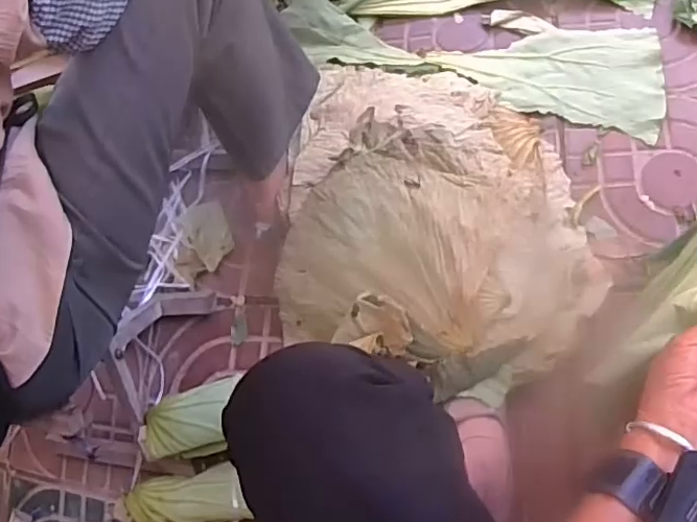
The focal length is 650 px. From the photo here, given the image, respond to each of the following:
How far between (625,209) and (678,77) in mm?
235

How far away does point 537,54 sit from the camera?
908 millimetres

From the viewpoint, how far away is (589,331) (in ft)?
2.319

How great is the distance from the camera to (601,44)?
2.874 feet

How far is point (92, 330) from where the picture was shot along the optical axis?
60.5 centimetres

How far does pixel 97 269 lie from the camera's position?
0.595 m

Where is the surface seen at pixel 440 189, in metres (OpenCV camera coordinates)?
(0.111, -0.087, 0.775)

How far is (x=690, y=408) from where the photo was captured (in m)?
0.373

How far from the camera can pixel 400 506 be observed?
35.8 centimetres

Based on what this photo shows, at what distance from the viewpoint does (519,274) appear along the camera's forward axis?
0.740m

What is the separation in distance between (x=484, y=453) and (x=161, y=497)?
1.360ft

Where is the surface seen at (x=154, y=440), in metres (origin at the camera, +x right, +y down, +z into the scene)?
(-0.257, 0.225, 0.774)

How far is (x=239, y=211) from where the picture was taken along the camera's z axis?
3.289 ft

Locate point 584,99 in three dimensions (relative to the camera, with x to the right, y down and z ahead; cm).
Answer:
(32.8, -23.0, 84.5)
